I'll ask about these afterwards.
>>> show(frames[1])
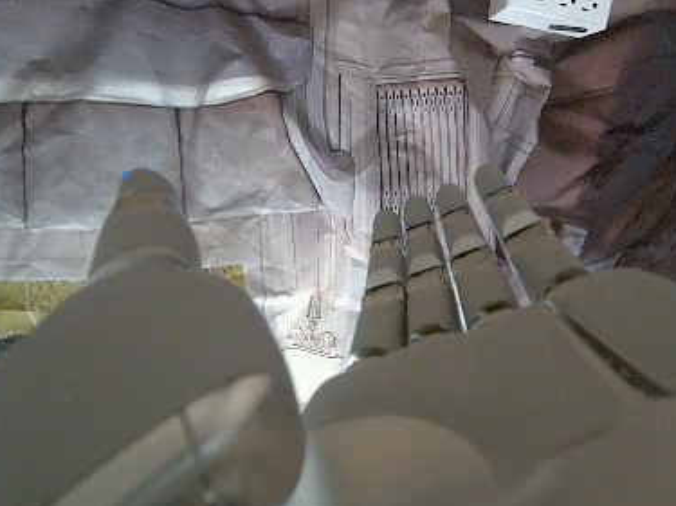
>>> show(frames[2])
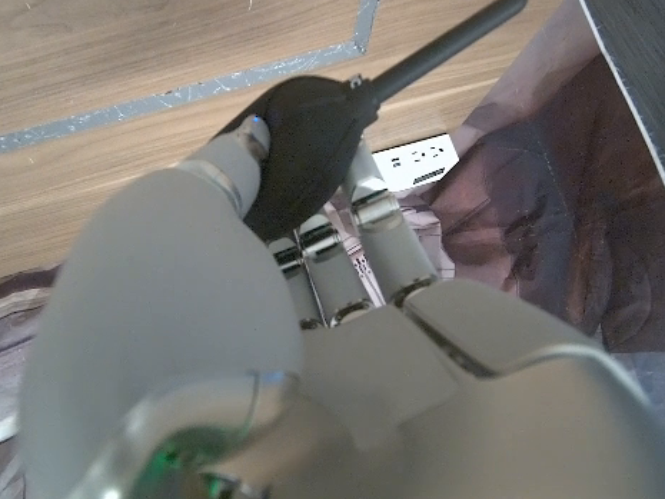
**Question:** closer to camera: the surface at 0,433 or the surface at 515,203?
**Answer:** the surface at 0,433

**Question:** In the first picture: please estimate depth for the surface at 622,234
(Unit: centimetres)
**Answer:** Maybe 58.9 cm.

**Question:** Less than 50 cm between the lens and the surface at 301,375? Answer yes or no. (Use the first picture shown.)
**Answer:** no

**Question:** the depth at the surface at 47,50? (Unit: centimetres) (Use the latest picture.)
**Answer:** The camera is 19.6 cm from the surface at 47,50.

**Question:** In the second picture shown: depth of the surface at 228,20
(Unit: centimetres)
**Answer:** Approximately 23.2 cm.

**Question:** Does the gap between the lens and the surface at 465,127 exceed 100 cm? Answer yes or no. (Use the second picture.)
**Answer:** no

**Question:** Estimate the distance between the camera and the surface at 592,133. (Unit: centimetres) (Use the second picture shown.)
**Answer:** Approximately 58.5 cm.

